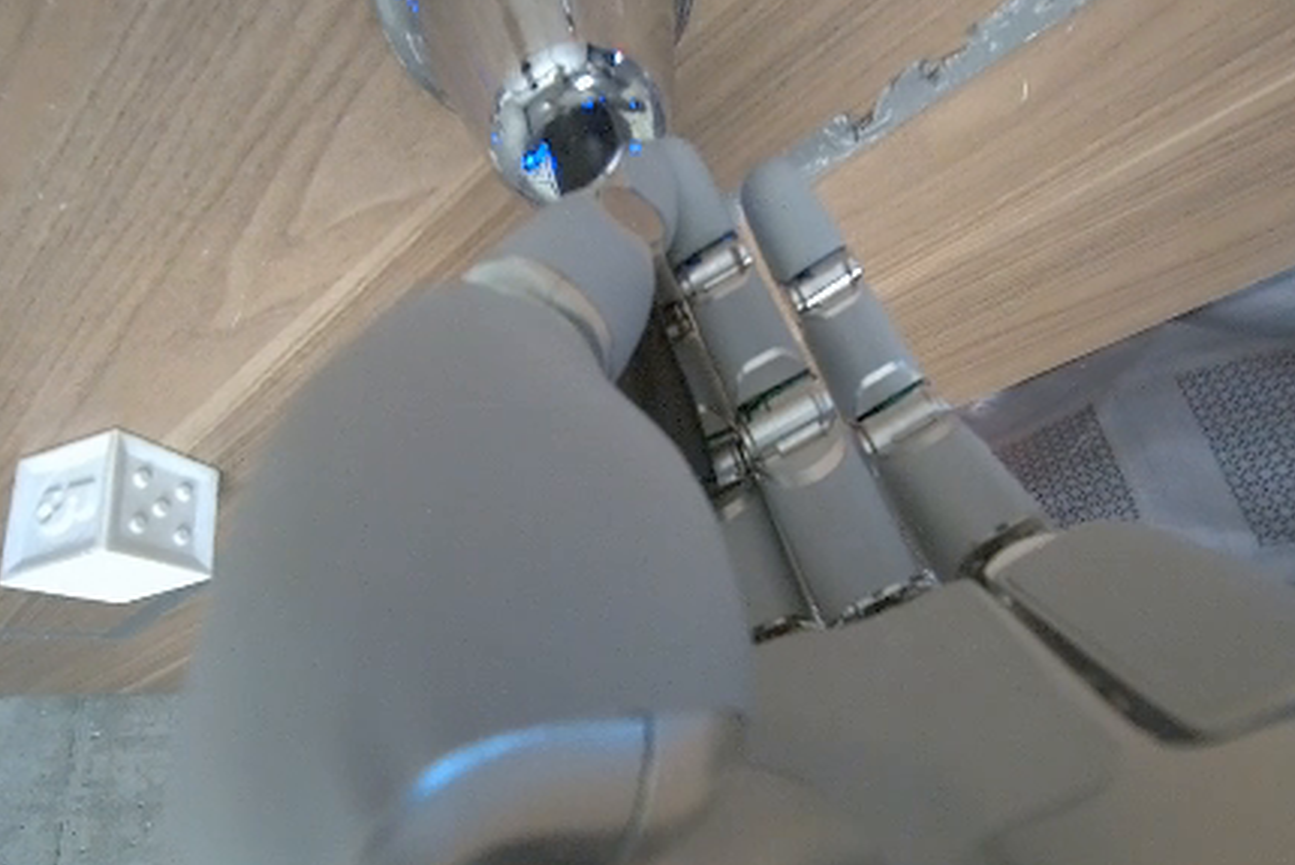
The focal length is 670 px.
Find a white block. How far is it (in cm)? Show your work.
Pixel: (109, 519)
Edge pixels: (101, 601), (125, 434)
Size in pixels = √((125 - 101)² + (601 - 434)²) = 169 px
Actual size ≈ 7.2 cm
Distance from the camera = focal length · actual size / size in pixels = 670 · 7.2 / 169 = 28.5 cm
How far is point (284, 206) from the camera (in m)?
0.207
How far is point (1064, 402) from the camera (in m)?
0.400
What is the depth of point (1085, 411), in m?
0.386
